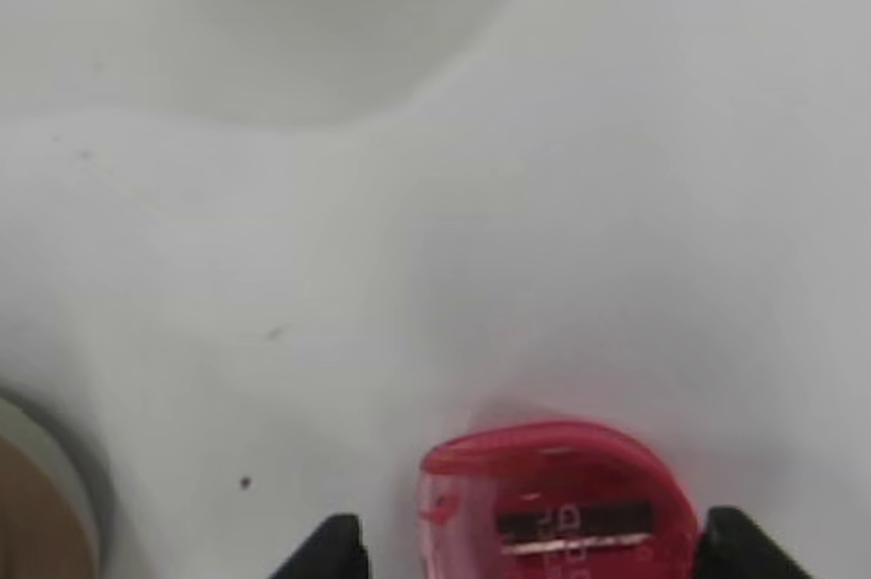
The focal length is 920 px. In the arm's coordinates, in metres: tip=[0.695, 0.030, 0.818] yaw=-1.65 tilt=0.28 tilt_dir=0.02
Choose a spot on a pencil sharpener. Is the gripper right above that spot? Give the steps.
Pencil sharpener: pixel (559, 551)
Where the gripper would land: (526, 522)
Offset right in the picture ≈ 0.005 m
Offset up in the picture ≈ -0.004 m
Picture right, in the arm's axes = (cos(yaw), sin(yaw)) = (cos(-1.65), sin(-1.65)) = (-0.079, -0.997)
Picture up, in the arm's axes = (-sin(yaw), cos(yaw)) = (0.997, -0.079)
Move = offset right × picture right + offset up × picture up = 0.005 × (-0.079, -0.997) + (-0.004) × (0.997, -0.079) = (-0.004, -0.005) m
New position = tip + move = (0.695, 0.030) + (-0.004, -0.005) = (0.691, 0.025) m
Length of the move = √((-0.004)² + (-0.005)²) = 0.006 m
Lined up (within 0.02 m)? 0.006 < 0.02, so yes
